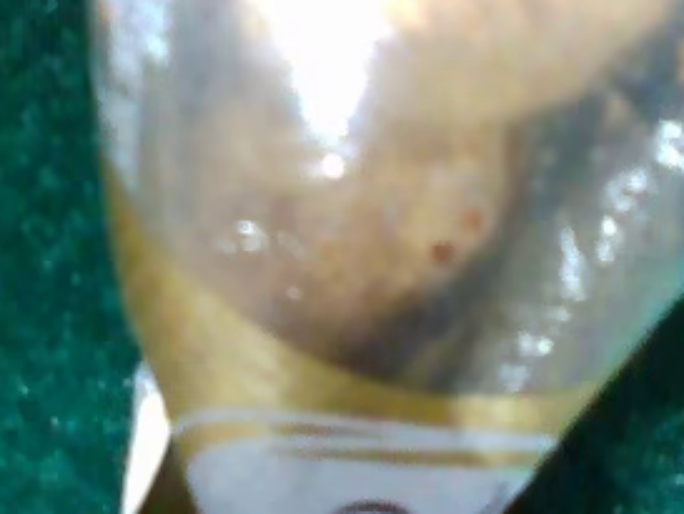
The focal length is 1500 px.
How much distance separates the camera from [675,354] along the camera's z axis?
0.430 feet

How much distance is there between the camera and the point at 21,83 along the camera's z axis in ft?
0.410

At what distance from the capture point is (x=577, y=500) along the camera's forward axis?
0.467ft

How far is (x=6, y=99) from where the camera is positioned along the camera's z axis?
126mm

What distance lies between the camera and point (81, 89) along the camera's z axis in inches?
4.91

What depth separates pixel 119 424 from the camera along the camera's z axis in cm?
14.6

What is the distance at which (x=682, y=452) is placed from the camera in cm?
13.7
